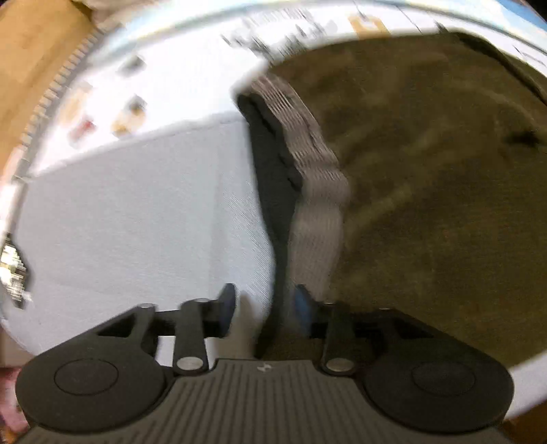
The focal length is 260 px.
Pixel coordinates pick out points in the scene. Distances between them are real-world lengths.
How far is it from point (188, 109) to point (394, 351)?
31.5 cm

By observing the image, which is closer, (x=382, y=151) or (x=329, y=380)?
(x=329, y=380)

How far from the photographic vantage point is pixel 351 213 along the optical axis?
17.4 cm

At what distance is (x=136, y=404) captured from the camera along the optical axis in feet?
0.14

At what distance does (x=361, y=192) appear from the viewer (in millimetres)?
177

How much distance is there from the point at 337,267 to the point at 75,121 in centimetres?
50.2

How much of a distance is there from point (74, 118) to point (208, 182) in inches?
15.16

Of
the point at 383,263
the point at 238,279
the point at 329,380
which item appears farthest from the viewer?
the point at 238,279

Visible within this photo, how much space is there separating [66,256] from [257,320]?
10.29 inches

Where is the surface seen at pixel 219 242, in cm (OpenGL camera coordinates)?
(-4.0, -1.2, -21.4)

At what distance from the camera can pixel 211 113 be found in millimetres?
269

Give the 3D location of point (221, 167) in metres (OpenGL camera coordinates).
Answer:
(-0.044, 0.058, -0.240)

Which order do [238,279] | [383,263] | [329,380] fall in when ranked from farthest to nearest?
[238,279], [383,263], [329,380]

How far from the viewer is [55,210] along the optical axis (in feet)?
0.92

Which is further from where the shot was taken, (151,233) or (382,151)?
(151,233)

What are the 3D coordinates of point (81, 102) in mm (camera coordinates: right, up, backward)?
(-385, 261, -373)

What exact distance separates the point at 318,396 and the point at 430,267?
144 mm

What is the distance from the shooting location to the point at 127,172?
26.6 cm

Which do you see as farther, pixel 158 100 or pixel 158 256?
pixel 158 100

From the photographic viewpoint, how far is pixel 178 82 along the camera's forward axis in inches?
12.15

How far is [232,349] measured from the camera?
0.18 meters

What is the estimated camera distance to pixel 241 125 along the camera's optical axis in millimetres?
254

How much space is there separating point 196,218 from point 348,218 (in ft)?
0.43
